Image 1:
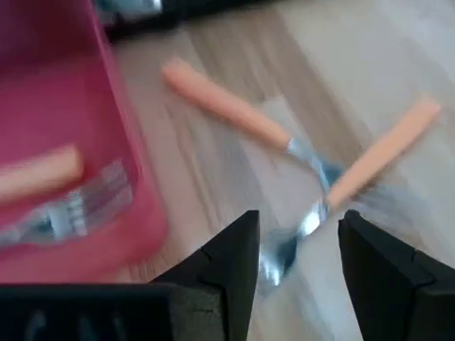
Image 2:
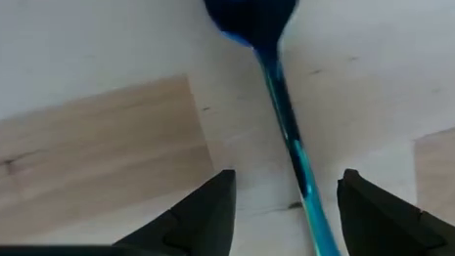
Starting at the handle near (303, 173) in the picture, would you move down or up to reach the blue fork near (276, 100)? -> up
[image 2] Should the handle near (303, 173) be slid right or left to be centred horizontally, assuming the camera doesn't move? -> left
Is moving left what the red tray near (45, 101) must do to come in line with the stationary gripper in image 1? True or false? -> false
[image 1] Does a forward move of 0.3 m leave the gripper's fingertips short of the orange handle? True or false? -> false
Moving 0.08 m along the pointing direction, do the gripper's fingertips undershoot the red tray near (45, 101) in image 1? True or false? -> true
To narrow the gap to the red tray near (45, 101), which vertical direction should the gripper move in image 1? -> up
